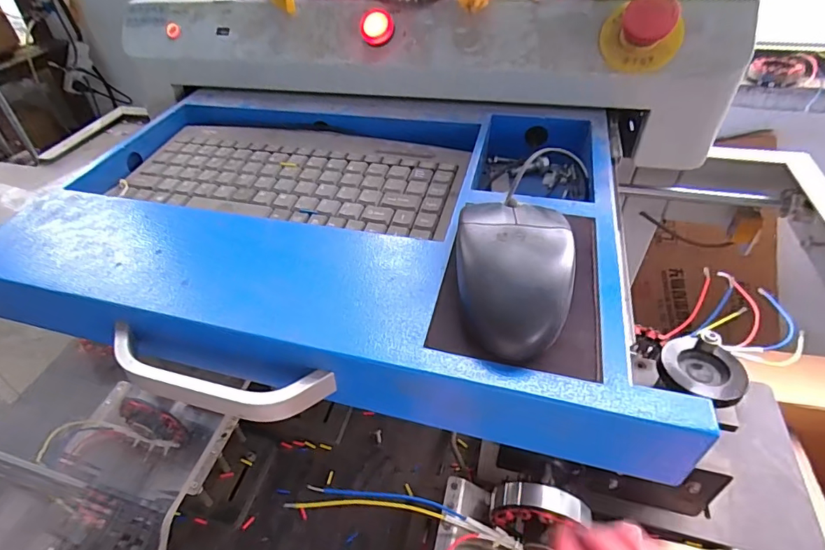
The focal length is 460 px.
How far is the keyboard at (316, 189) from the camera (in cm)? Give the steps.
Edge pixels: (149, 157), (455, 198)
True span ≈ 26.4 cm
Span in pixels = √((455 - 149)² + (198 - 157)²) = 309 px
Distance = focal length × true span / span in pixels = 460 × 26.4 / 309 = 39.3 cm
